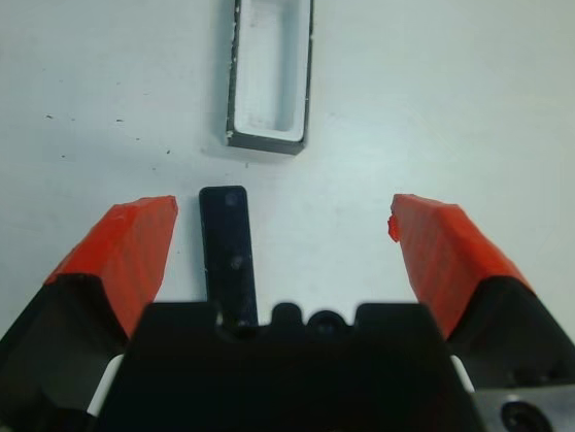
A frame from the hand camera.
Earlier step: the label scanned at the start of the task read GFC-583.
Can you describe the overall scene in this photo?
A gripper with two red-orange fingers is seen from above, over a pale, whitish surface. An open rectangular container with a pale inside and a flat, dark, narrow bar lie on the surface. A few small dark specks are scattered to the left.
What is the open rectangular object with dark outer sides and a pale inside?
A small open box or tray
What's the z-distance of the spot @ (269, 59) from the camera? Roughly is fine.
The distance from the camera to the spot @ (269, 59) is 8 inches.
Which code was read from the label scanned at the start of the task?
The scanned label read GFC-583.
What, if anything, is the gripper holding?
The gripper isn't holding anything; its fingers are open.
